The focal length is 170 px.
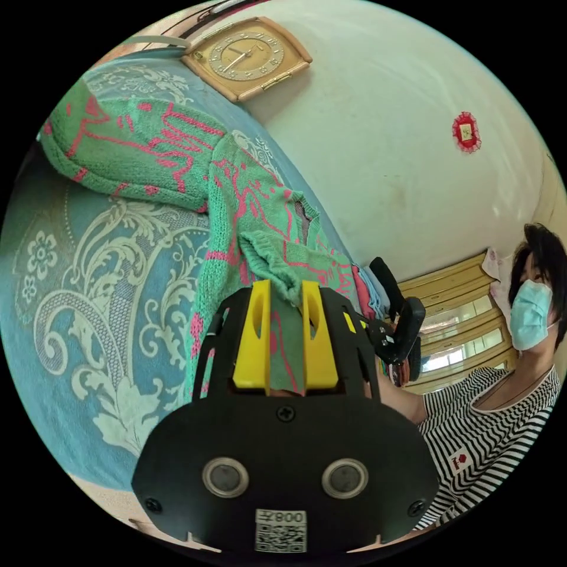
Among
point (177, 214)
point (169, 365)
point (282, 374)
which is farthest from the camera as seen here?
point (282, 374)

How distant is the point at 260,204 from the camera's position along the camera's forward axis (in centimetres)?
32.9

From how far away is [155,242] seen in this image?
14.4 centimetres

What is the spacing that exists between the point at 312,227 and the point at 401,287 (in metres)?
1.74

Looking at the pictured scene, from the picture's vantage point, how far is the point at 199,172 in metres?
0.18

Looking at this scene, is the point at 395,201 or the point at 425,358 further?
the point at 425,358

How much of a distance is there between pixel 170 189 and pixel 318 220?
21.64 inches

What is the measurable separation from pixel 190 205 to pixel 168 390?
22.1cm

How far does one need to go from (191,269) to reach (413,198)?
4.339 feet

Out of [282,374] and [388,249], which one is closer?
[282,374]

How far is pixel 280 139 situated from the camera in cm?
61.7

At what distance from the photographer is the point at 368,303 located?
1.06 meters

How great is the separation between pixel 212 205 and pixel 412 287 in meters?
2.16

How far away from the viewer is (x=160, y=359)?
121mm

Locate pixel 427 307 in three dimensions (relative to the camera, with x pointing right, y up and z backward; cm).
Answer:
(159.7, -21.8, -143.1)

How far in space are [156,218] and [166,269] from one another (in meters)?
0.07

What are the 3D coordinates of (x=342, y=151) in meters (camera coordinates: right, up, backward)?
(0.301, 0.707, -0.655)

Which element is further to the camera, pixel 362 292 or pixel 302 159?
pixel 362 292

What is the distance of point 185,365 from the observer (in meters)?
0.14

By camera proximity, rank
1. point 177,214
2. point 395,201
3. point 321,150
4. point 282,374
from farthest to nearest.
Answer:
point 395,201
point 321,150
point 282,374
point 177,214

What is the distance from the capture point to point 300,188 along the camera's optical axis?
2.223ft

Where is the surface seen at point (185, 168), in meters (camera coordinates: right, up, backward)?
(-0.134, 0.161, -0.164)

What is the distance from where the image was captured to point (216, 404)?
0.158 ft
